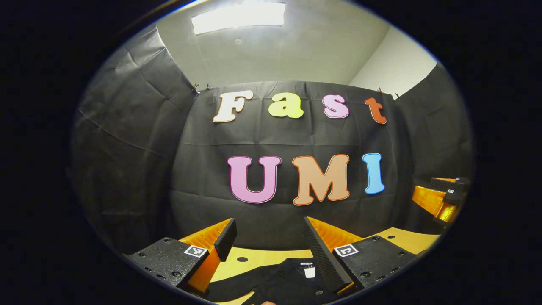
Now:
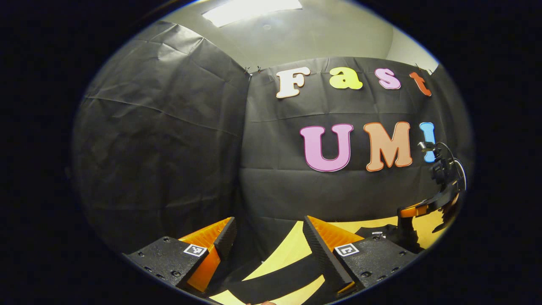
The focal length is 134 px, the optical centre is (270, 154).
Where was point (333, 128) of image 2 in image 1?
[261, 159]
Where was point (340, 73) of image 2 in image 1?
[283, 99]
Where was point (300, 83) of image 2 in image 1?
[238, 108]
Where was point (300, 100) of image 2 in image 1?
[234, 126]
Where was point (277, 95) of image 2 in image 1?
[214, 118]
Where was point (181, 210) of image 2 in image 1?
[114, 222]
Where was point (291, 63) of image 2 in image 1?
[238, 85]
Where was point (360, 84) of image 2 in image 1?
[301, 112]
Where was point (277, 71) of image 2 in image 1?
[222, 92]
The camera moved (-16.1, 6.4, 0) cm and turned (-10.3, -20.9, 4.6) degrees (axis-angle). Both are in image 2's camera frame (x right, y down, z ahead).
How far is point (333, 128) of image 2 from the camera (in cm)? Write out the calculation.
Match in image 1: (261, 159)
Lens distortion: too large to triangulate
Depth by eye ≈ 70.3 cm
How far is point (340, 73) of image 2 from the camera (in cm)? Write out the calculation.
Match in image 1: (283, 99)
Lens distortion: too large to triangulate
Depth by eye ≈ 70.6 cm
